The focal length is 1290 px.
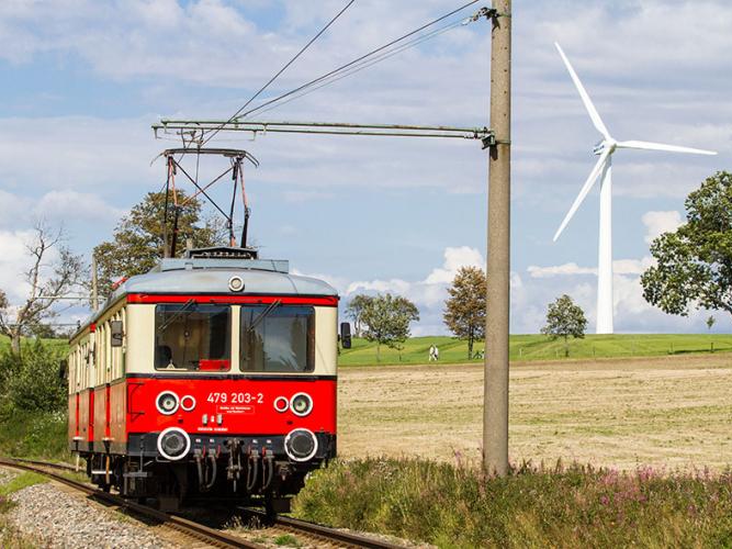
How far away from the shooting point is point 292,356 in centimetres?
1584

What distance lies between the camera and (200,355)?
15678 millimetres

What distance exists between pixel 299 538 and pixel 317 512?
318cm

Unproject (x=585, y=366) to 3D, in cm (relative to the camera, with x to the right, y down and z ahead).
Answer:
(1131, 472, 6663)

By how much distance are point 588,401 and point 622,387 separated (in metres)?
5.77

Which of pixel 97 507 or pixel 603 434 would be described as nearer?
pixel 97 507

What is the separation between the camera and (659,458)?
27.8m

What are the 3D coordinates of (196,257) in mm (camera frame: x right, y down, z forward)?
(-2283, -230, 17467)

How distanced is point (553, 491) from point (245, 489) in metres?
4.28

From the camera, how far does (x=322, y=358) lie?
15906 millimetres

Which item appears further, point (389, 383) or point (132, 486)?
point (389, 383)

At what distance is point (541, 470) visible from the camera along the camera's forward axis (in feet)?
54.2

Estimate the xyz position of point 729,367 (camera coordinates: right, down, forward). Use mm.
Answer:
(16662, 4254, 59327)

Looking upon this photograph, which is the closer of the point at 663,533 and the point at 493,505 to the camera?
the point at 663,533

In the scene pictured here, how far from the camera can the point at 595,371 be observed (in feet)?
202

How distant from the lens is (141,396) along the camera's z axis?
15334 millimetres

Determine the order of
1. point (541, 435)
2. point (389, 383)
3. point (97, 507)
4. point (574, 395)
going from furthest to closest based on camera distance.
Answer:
point (389, 383), point (574, 395), point (541, 435), point (97, 507)

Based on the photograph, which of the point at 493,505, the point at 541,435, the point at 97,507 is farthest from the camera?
the point at 541,435

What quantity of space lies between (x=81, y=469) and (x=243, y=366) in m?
14.4

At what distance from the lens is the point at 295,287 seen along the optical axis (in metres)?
16.0

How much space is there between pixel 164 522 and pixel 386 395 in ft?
125

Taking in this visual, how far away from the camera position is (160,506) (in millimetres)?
16716

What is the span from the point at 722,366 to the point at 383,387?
15.8 m
